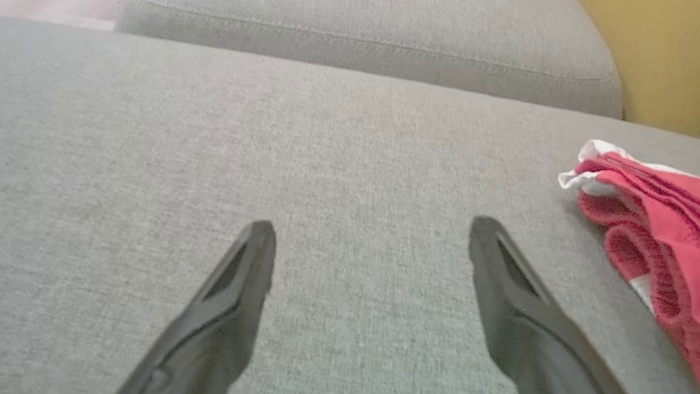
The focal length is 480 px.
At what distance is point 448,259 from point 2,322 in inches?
6.29

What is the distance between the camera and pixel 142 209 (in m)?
0.196

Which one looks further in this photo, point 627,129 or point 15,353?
point 627,129

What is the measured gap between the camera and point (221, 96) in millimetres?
277

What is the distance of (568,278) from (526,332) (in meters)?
0.142

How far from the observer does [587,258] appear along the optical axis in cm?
21.4

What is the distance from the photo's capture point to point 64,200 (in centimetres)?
19.4

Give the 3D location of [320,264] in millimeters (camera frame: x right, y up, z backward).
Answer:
(-12, -26, -188)

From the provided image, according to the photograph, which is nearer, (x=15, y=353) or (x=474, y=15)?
(x=15, y=353)

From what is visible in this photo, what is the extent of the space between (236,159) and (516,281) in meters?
0.169

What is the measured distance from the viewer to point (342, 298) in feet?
0.587

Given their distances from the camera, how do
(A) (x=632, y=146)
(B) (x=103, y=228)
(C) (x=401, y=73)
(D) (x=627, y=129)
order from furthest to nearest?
(C) (x=401, y=73) → (D) (x=627, y=129) → (A) (x=632, y=146) → (B) (x=103, y=228)

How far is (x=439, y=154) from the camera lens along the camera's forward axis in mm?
259

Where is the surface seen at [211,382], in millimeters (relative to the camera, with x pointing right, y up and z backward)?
(-21, -28, -74)

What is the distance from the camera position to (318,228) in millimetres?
203

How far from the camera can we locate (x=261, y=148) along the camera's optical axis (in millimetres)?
239

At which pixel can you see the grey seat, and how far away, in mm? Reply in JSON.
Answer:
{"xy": [31, 197], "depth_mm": 193}

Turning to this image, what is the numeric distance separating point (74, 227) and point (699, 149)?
0.403 meters
